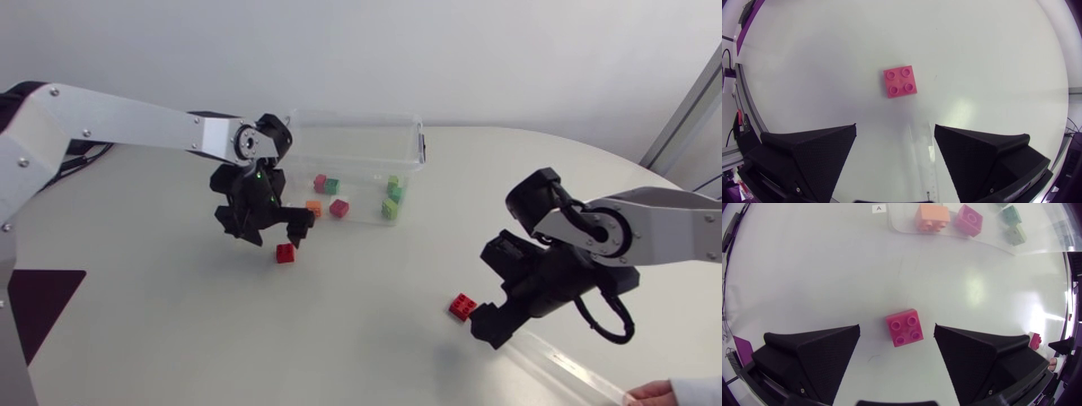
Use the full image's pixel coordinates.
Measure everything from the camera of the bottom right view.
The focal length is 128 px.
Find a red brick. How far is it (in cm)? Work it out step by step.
Position in the image: (905, 327)
Opposite edges: (889, 332), (920, 323)
Apparent span = √((920 - 889)² + (332 - 323)²) = 32 px
Real span ≈ 3.3 cm
Depth = focal length · real span / apparent span = 128 · 3.3 / 32 = 13.2 cm
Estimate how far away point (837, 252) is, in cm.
13.9
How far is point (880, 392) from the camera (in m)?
0.14
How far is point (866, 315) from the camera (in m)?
0.14
